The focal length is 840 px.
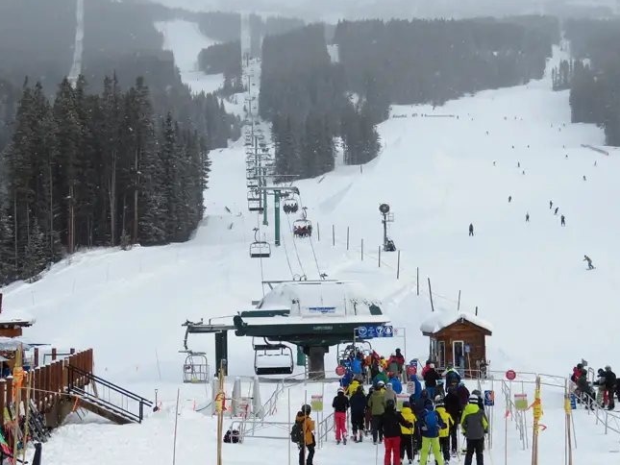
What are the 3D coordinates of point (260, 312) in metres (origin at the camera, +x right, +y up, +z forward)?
(-1.70, -2.73, 28.41)

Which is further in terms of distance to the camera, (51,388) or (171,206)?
(171,206)

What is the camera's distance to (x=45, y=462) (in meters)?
14.7

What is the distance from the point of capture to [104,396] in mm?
23867

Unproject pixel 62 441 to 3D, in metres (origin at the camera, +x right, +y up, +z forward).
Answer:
(-4.96, -4.18, 16.62)

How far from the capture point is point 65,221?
5834 centimetres

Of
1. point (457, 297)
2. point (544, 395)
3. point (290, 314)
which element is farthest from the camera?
point (457, 297)

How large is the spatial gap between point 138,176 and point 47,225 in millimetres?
7176

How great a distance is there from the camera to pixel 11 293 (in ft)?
143

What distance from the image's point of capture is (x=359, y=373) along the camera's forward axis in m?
22.4

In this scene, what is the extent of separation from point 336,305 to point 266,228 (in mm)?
39645

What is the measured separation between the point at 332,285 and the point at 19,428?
1527 cm

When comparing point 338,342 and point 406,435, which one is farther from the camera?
point 338,342

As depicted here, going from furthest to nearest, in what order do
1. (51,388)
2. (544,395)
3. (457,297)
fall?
1. (457,297)
2. (544,395)
3. (51,388)

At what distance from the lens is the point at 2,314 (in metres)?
27.0

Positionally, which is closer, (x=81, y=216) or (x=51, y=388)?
(x=51, y=388)

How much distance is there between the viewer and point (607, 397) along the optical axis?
21825 millimetres

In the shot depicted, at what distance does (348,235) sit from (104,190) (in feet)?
58.8

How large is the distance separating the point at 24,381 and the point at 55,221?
43.4m

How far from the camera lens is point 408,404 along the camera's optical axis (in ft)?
49.6

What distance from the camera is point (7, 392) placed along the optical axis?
15.2 metres

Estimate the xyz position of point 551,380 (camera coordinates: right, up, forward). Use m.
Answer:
(7.78, -4.79, 27.16)

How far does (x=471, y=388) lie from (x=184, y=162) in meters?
48.7
